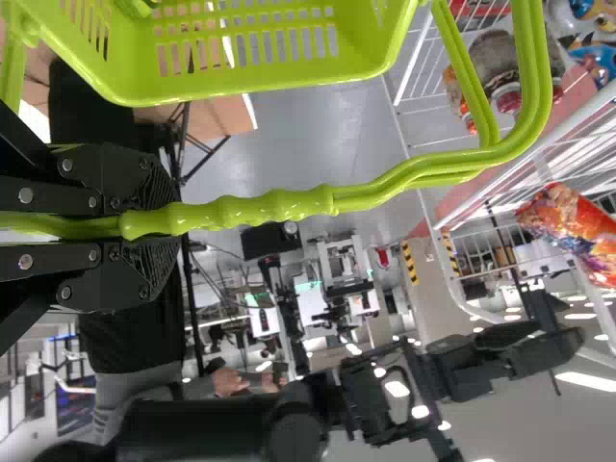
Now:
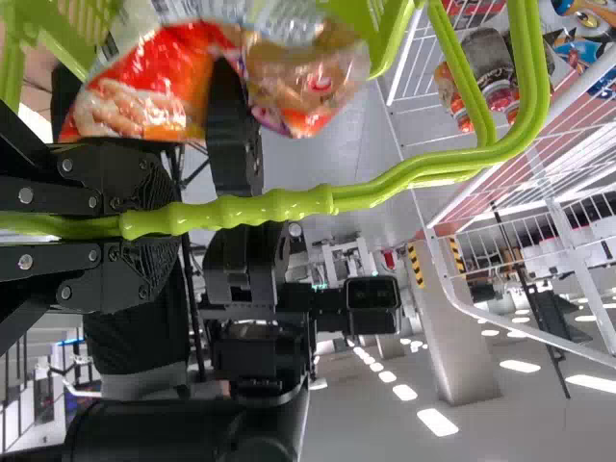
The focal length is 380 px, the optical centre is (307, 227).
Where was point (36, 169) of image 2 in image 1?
on the gripper
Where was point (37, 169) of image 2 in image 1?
on the gripper
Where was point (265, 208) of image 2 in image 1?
moved
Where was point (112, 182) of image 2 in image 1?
on the gripper
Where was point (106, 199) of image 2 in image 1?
on the gripper
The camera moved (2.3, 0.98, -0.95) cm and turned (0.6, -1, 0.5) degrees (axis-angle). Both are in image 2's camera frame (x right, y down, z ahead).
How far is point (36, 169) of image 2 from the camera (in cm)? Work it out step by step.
Match in image 1: it moves with the camera, so can't triangulate
Depth ~ 12.3 cm
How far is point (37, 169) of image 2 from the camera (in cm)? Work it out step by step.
Match in image 1: it moves with the camera, so can't triangulate
Depth ~ 12.3 cm
